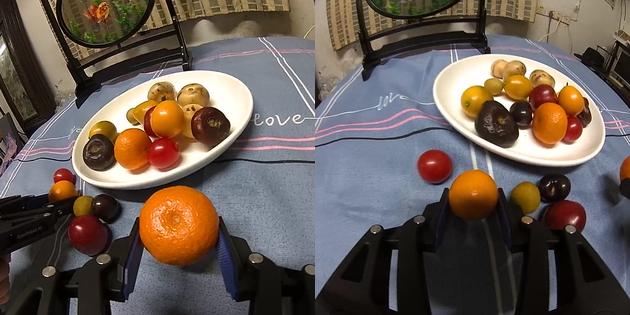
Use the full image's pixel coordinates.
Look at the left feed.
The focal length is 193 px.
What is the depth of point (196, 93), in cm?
24.1
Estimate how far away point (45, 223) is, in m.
0.134
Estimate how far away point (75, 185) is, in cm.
24.2
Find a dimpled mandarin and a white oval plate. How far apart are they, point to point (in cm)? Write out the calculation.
Dimpled mandarin: pixel (179, 218), depth ≈ 9.6 cm
White oval plate: pixel (229, 94), depth ≈ 24.7 cm
Offset across the image ≈ 15.0 cm
Depth offset = 24.7 - 9.6 = 15.1 cm
Total distance = √(offset across the image² + depth offset²) = √(15.0² + 15.1²) = 21.3 cm
